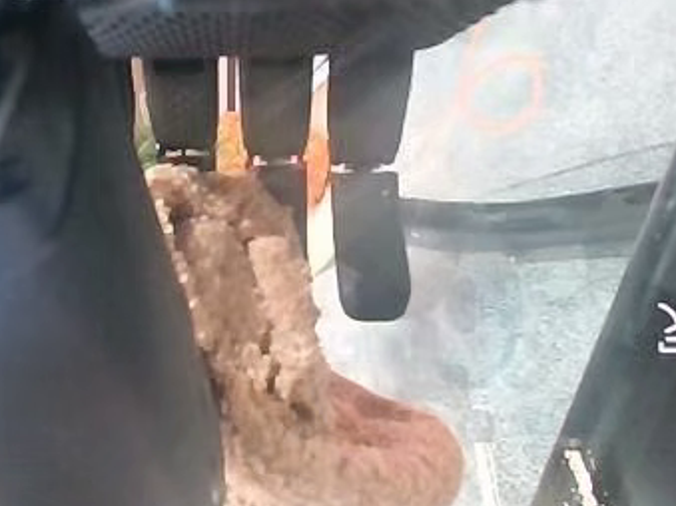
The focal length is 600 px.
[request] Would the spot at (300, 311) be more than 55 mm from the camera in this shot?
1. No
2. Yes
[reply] 2. Yes
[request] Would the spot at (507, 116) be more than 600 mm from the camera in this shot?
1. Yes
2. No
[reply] 2. No
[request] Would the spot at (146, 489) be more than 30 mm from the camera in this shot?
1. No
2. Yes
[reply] 2. Yes
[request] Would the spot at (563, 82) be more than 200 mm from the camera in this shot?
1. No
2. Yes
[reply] 2. Yes
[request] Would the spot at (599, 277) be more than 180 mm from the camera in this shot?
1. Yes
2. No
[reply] 1. Yes
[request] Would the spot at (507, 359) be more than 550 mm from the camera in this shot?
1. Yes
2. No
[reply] 2. No
